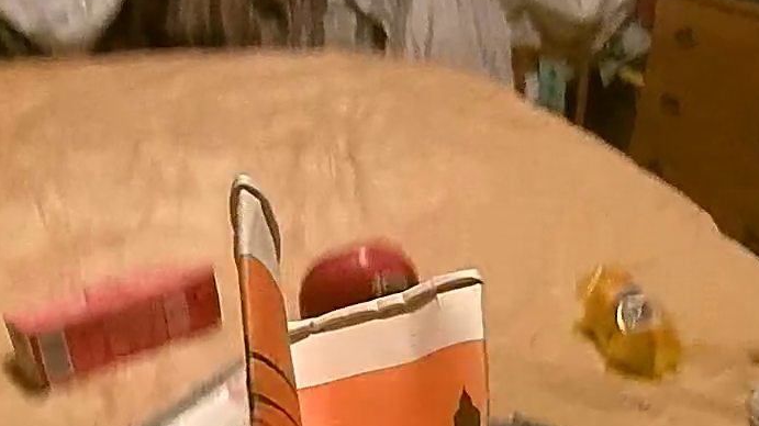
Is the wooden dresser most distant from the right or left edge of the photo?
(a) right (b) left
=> b
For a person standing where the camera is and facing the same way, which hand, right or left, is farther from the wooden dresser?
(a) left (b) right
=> a
